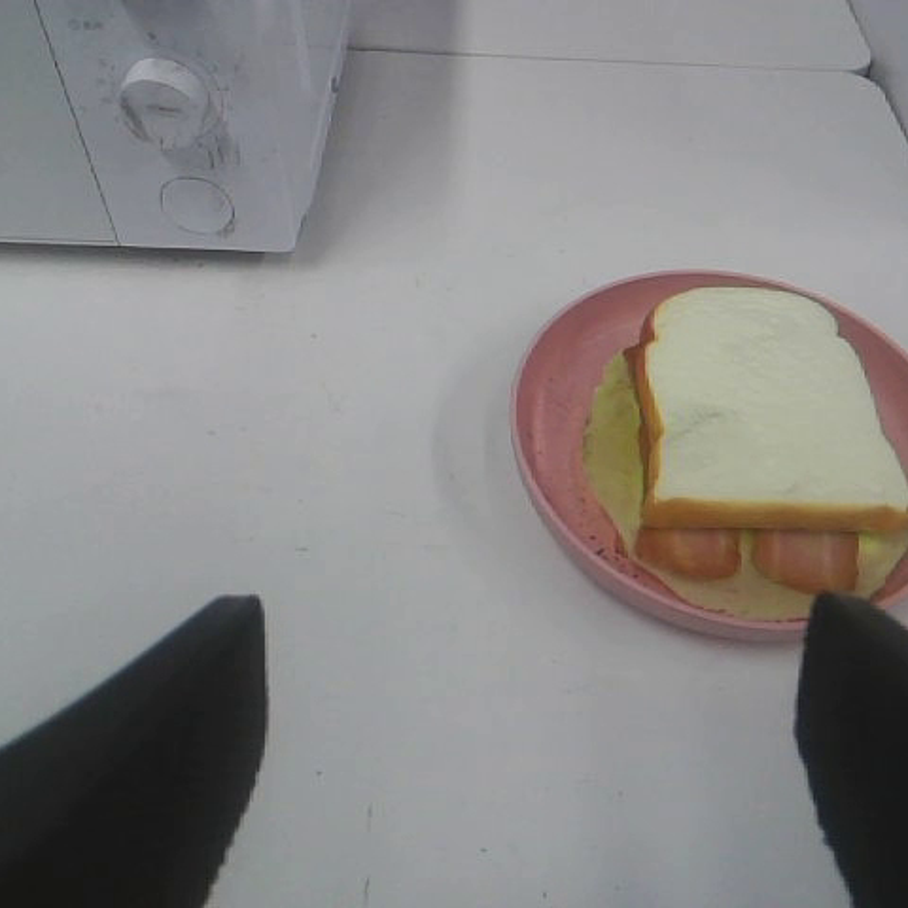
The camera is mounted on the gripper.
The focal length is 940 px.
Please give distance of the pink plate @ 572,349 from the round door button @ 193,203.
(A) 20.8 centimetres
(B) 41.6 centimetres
A

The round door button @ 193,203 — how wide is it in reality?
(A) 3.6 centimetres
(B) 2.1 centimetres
A

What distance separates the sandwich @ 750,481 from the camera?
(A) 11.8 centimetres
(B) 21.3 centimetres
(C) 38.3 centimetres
C

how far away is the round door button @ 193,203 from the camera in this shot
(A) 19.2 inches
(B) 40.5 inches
A

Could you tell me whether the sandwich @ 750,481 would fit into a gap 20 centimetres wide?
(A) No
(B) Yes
B

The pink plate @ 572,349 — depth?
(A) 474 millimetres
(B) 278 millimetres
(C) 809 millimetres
A

